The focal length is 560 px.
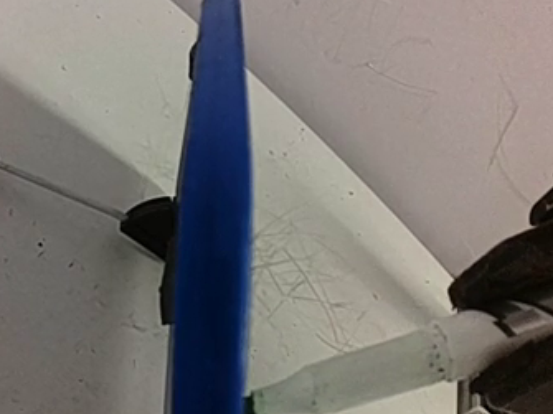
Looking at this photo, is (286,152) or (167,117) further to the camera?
(286,152)

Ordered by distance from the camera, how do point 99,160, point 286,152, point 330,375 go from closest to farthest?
1. point 330,375
2. point 99,160
3. point 286,152

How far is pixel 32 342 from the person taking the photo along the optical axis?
0.788 ft

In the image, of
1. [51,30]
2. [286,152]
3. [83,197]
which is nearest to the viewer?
[83,197]

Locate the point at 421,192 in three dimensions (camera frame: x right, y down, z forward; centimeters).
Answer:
(19.7, -2.1, 74.7)

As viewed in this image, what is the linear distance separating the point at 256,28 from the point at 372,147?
0.722 ft

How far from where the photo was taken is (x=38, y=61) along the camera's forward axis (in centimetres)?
40.2

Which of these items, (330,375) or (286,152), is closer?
(330,375)

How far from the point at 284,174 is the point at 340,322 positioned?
0.18 meters

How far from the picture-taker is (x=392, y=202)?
752mm

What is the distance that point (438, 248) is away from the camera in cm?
75.4

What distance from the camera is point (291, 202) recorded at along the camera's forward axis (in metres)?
0.54

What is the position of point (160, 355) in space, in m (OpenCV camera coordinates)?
(-0.062, 0.081, 0.293)

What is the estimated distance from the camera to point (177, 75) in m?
0.56

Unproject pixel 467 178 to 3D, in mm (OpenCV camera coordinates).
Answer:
(257, -38, 726)

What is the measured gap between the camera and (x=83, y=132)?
1.246ft

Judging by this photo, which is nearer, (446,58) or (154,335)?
(154,335)

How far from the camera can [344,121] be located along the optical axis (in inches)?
29.16

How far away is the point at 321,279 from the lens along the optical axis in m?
0.47

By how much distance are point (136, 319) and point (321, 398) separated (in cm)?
23.9

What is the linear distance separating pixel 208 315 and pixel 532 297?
60mm

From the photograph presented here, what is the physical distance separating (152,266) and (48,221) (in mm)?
71

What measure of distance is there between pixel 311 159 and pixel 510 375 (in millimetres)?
575
